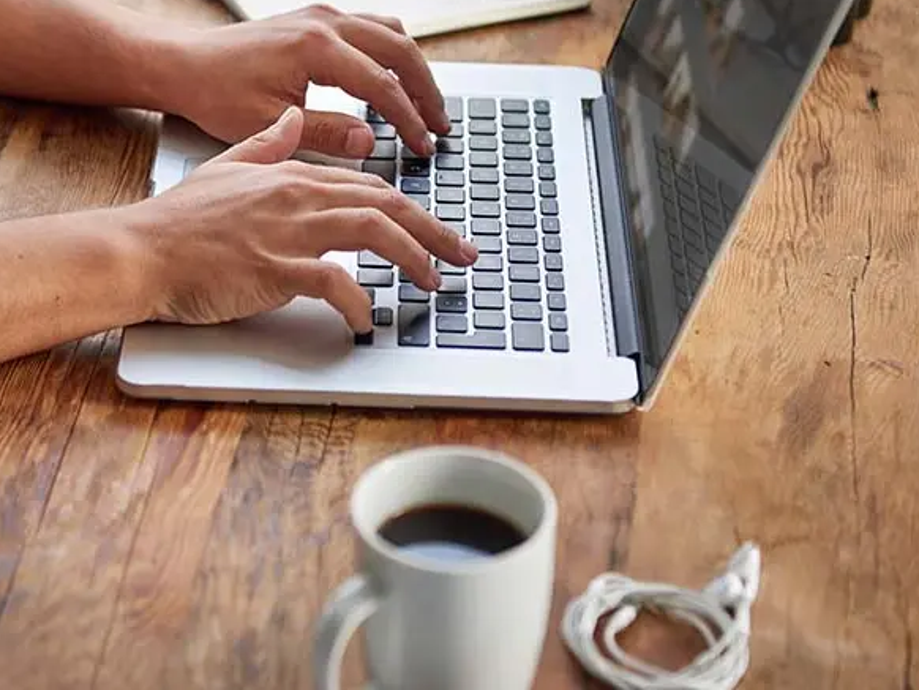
Prompt: I need the actual distance from the laptop hinge at pixel [616, 232] to the laptop keyboard at pixel [493, 220], not the on-screen one. Use feet. Answer in JSON.
Response: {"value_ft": 0.3}

Prompt: Where along the depth axis is the surface at [155, 259], counting from the camera, in feet? Answer in JSON.
Response: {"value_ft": 5.7}

Prompt: Give the depth of the laptop hinge relative to the camera. Use feet. Answer in JSON.
Response: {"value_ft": 5.9}

Prompt: camera to the laptop keyboard at pixel [493, 220] distance pls
Use feet. Answer in JSON.
Response: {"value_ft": 6.0}

Prompt: Report the depth value at the surface at [239, 483]. Use feet. Answer in JSON.
Response: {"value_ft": 5.4}

